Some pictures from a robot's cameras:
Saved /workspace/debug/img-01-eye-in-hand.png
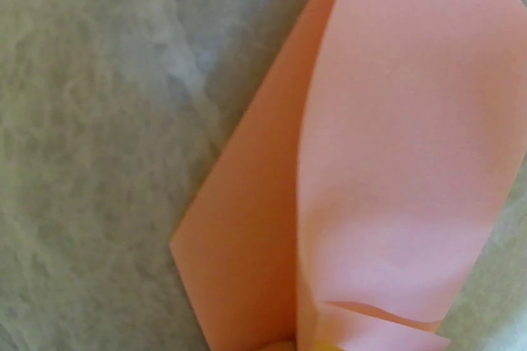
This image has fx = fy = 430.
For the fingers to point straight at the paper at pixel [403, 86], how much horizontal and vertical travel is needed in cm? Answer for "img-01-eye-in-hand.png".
3.2 centimetres right, 5.1 centimetres up
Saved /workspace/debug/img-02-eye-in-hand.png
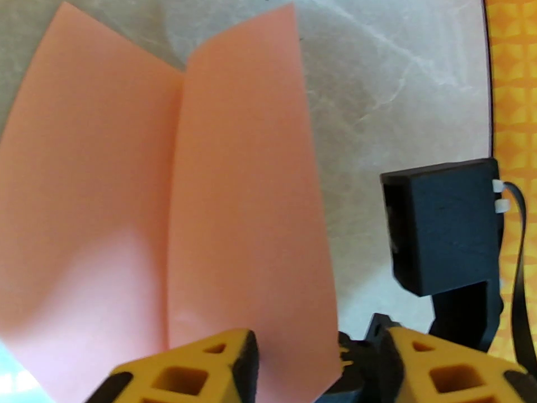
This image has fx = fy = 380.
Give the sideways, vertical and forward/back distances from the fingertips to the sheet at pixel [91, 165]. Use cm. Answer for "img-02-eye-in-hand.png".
6.2 centimetres left, 3.1 centimetres up, 3.3 centimetres forward
